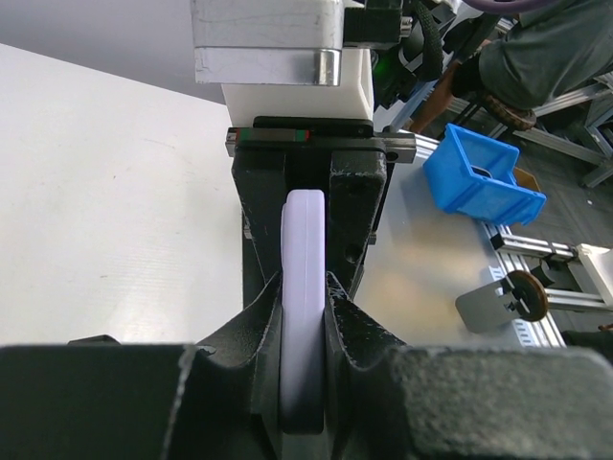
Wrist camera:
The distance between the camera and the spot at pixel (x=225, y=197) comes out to 57.7 cm.
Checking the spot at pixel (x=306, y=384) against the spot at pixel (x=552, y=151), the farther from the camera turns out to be the spot at pixel (x=552, y=151).
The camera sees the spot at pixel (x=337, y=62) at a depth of 10.7 cm.
